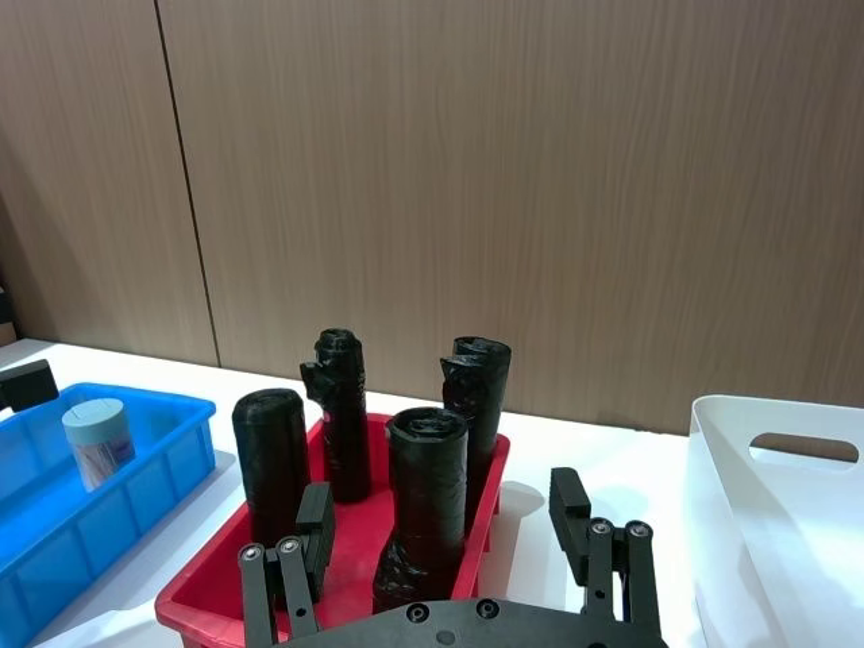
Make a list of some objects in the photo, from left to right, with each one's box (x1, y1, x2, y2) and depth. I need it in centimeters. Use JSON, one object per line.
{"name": "blue plastic basket", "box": [0, 383, 216, 648], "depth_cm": 36.9}
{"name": "small plastic jar", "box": [62, 398, 135, 491], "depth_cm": 47.4}
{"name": "red plastic tray", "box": [155, 414, 510, 648], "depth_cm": 33.7}
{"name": "black wrapped cylinder", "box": [232, 389, 310, 547], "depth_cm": 33.4}
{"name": "black wrapped cylinder", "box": [300, 329, 371, 504], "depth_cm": 44.4}
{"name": "black wrapped cylinder", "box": [373, 408, 467, 612], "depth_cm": 33.1}
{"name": "black wrapped cylinder", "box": [441, 336, 512, 529], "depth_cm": 40.8}
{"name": "white plastic bin", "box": [687, 396, 864, 648], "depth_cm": 43.0}

